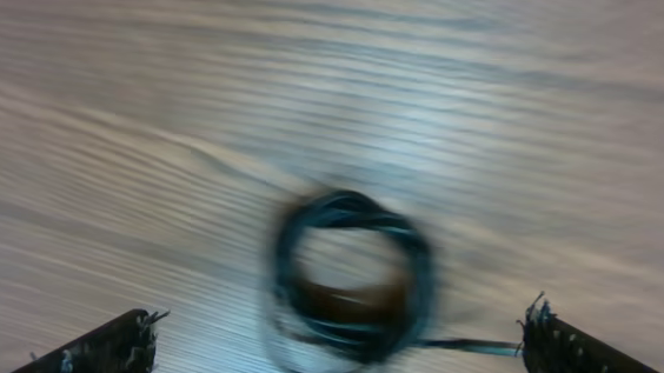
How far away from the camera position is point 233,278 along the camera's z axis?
0.819 ft

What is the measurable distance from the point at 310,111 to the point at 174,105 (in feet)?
0.277

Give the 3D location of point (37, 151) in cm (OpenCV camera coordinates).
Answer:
(-18.6, -2.2, 24.5)

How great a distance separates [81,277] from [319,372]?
0.552ft

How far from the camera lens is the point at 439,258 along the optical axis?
0.809 ft

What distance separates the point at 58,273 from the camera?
0.251 meters

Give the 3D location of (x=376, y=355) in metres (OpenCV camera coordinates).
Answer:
(0.030, 0.113, 0.252)

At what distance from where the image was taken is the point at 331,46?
238 millimetres

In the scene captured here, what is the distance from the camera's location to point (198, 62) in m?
0.240

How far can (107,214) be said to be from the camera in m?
0.248

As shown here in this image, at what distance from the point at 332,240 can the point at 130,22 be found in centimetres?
18.4

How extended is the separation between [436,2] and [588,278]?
0.204 meters

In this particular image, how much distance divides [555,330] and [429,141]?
17.1cm

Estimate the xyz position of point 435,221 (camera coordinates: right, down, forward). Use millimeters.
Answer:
(67, 23, 245)

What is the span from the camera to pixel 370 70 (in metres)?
0.238

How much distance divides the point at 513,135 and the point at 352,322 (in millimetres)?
160

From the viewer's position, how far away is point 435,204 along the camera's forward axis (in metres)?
0.244

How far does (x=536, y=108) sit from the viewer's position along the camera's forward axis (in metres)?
0.239
